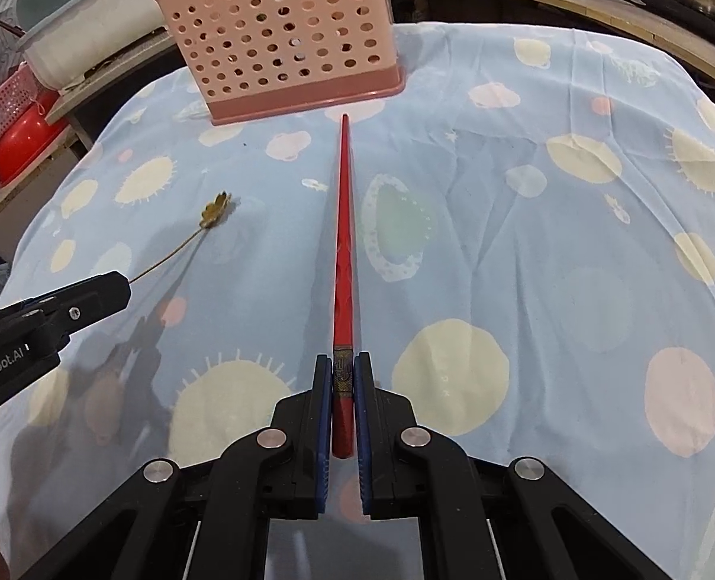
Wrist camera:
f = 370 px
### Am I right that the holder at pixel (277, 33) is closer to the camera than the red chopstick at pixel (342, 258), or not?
No

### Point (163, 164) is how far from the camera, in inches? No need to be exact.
Its depth is about 11 inches.

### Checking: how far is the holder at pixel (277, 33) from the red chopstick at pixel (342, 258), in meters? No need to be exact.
approx 0.21 meters

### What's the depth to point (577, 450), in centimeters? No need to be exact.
Roughly 11 centimeters.

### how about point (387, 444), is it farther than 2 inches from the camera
Yes

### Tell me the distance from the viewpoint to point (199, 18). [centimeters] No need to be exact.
Roughly 22 centimeters from the viewpoint.

